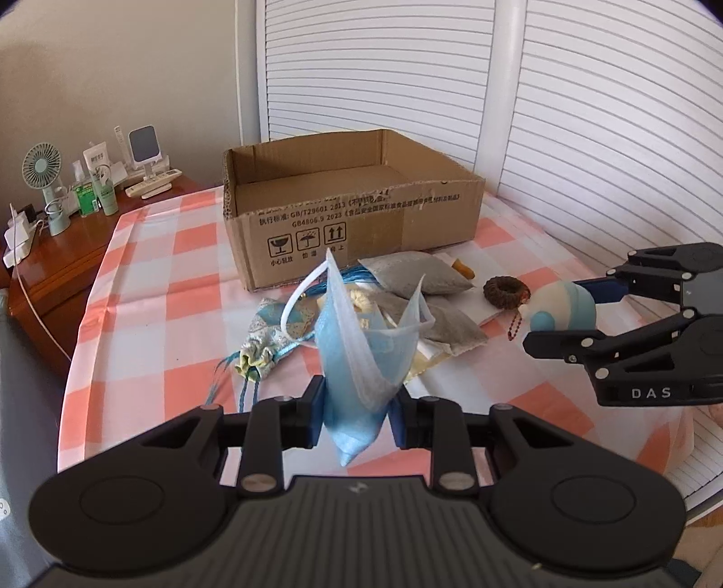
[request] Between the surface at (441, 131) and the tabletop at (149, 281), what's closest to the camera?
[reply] The tabletop at (149, 281).
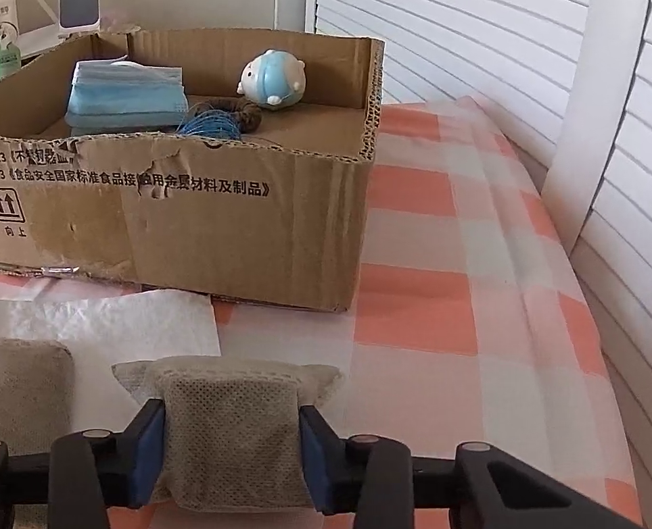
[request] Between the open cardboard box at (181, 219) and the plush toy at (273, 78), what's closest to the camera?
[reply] The open cardboard box.
